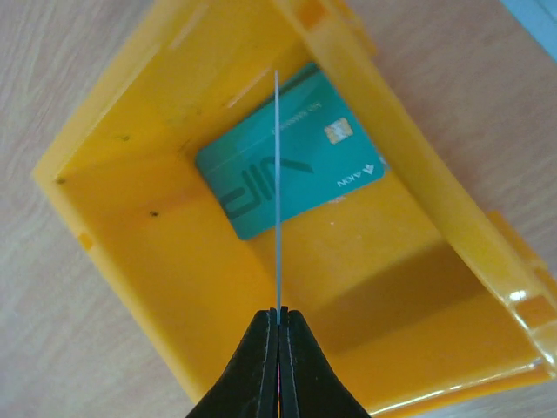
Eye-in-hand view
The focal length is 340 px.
How much farther from the viewer is point column 379, row 205 than point column 127, row 97?
[A] 5 cm [B] 2 cm
A

Depth of point column 291, row 122 from the viewer?
[A] 16 cm [B] 2 cm [C] 4 cm [D] 8 cm
A

As seen in the photo, which lies farther from the camera: point column 333, row 26 or point column 346, row 158?
[A] point column 346, row 158 [B] point column 333, row 26
A

Estimate how far from the lens point column 370, row 80 is.
[A] 5 cm [B] 8 cm
B

Work out how far point column 220, row 267 is from the camera's viewpoint.
[A] 17 cm [B] 11 cm [C] 26 cm [D] 7 cm
A

